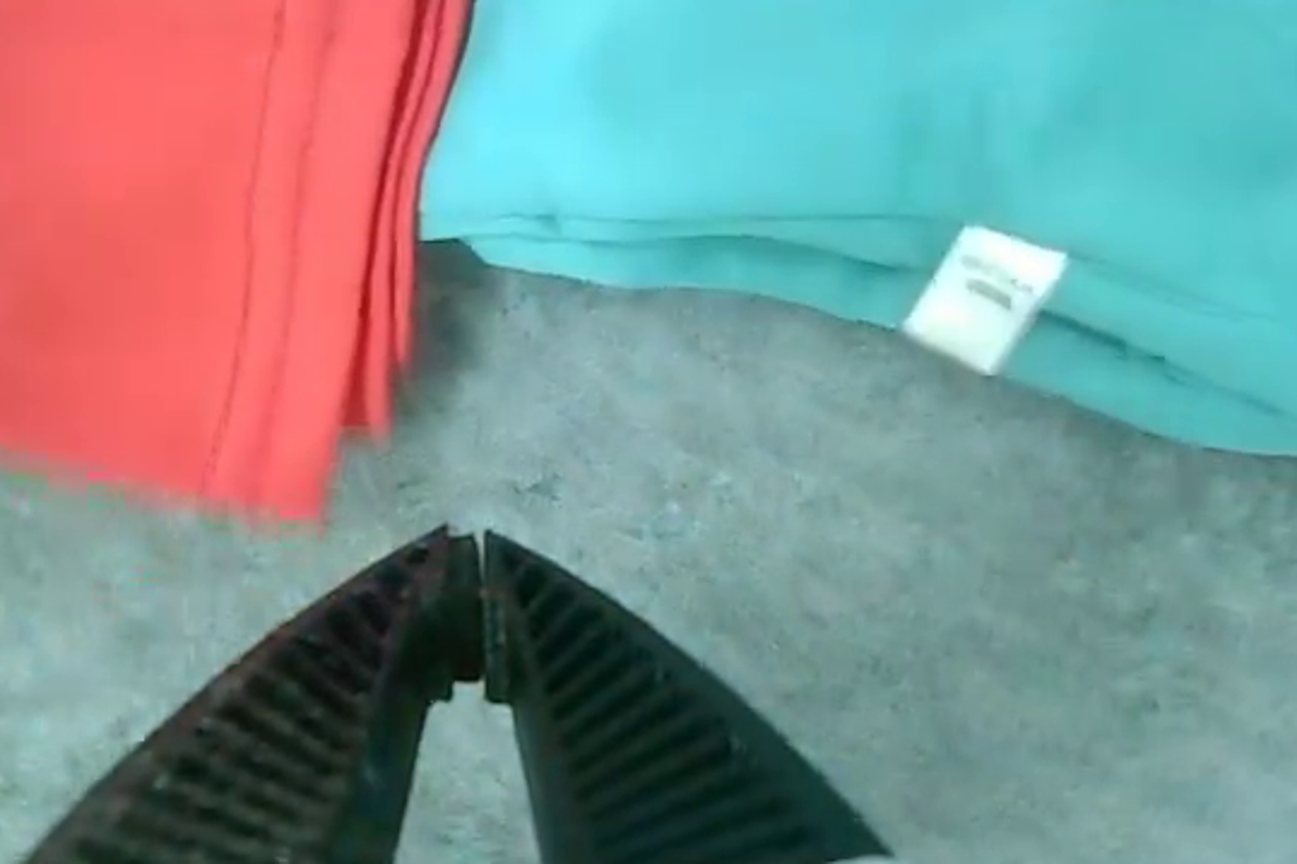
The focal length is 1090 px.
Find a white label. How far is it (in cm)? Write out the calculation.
Pixel: (982, 297)
Edges: (949, 354), (1018, 239)
Apparent size = sqrt((1018 - 949)**2 + (354 - 239)**2) = 134 px
Physical size ~ 1.8 cm
Depth = focal length * physical size / apparent size = 1090 * 1.8 / 134 = 14.6 cm
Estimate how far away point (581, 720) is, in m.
0.102
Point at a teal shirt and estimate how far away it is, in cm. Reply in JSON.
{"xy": [862, 73], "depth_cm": 13.6}
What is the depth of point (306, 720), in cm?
10.0
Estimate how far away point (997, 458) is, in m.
0.187
